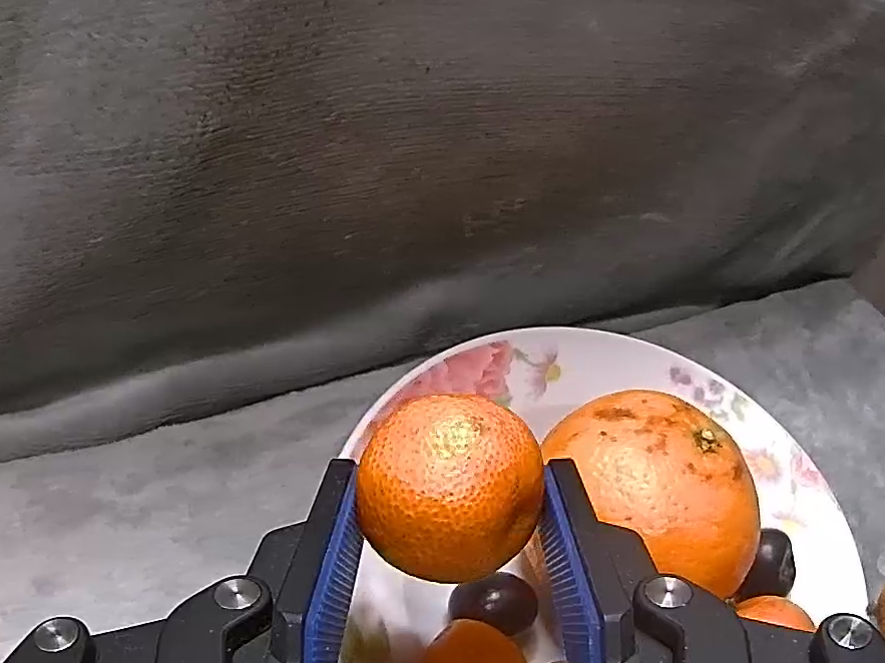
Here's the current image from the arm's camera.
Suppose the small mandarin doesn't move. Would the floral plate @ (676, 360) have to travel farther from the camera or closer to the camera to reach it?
closer
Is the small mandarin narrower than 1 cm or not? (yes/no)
no
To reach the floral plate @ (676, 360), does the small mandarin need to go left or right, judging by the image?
right
